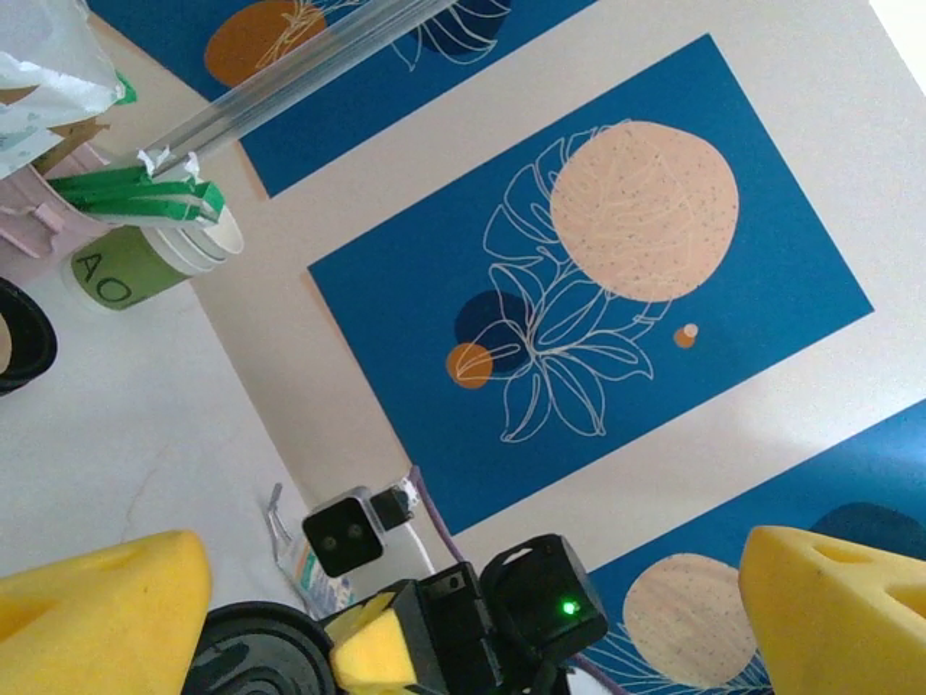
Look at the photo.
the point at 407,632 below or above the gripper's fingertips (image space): below
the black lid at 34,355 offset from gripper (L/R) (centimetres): left by 30
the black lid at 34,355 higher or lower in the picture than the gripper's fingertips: higher
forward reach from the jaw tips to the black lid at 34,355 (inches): 11
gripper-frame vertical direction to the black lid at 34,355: down
